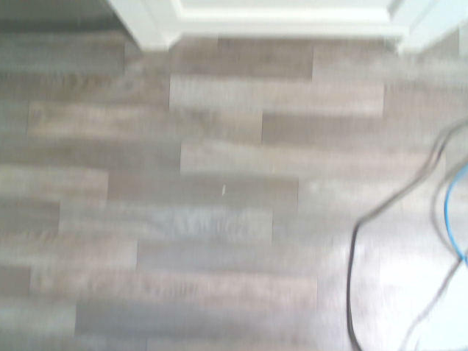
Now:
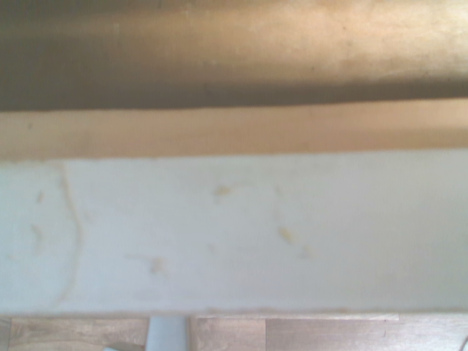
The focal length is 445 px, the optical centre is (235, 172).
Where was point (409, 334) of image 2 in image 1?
[392, 131]
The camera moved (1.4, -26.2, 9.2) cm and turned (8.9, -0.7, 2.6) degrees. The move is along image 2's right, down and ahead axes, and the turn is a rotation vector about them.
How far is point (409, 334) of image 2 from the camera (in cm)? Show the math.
Match in image 1: (392, 131)
Lens distortion: small
With the camera's turn undone = (392, 131) rotated by (-8.9, 0.7, -2.6) degrees = (397, 193)
Disparity in y = 193 - 334 = -141 px
Pixels from centre = 193 - 172 = 21 px
Depth = (focal length * move down - pixels from centre * move ahead) / disparity = (445 * (-26.2) - 21 * 9.2) / (-141) = (-11659 - 193.2) / (-141) = -11852.2 / (-141) = 84.1 cm
